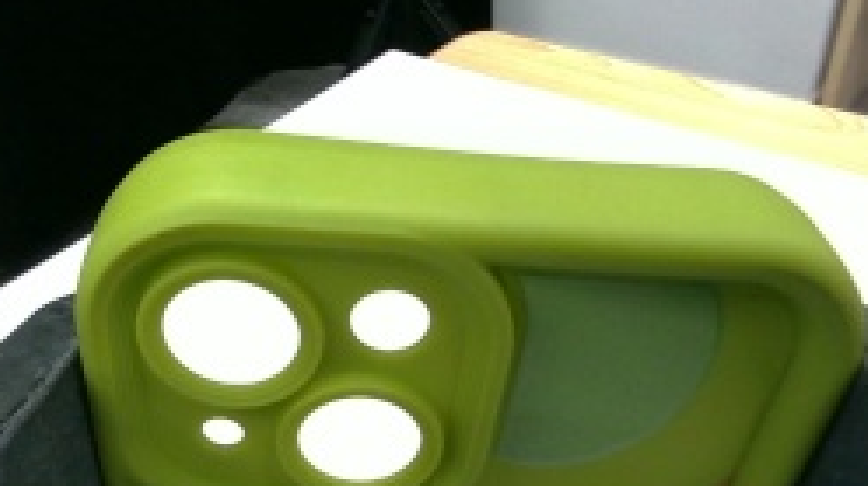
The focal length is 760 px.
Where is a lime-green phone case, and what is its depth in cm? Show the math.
Location: (470, 368)
Edge pixels: (96, 412), (827, 412)
Size in pixels = 827 − 96 = 731 px
True size ≈ 7.3 cm
Distance = focal length × true size ÷ size in pixels = 760 × 7.3 ÷ 731 = 7.6 cm
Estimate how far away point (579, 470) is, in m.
0.081
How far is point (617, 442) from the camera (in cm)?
7.9
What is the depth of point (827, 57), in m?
1.352
